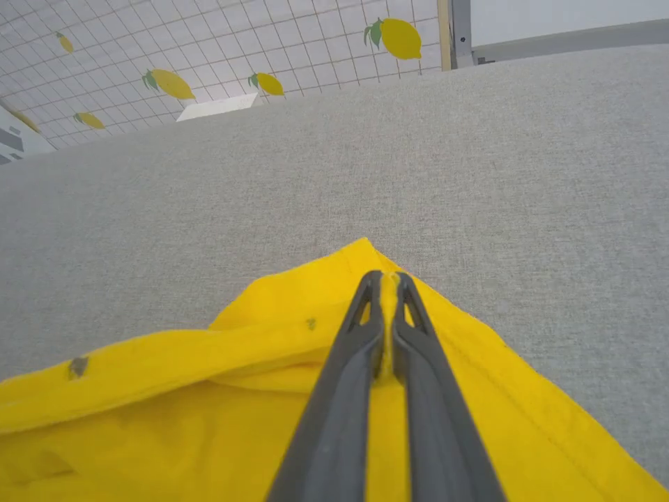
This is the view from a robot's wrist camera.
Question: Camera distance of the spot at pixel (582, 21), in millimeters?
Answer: about 733 millimeters

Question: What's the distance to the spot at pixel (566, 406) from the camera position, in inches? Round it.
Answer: about 5 inches

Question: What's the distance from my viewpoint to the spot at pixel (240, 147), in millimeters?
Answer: about 320 millimeters

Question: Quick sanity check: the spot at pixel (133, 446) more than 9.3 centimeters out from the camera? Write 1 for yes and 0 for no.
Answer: 1

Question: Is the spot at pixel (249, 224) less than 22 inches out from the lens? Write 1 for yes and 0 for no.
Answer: 1

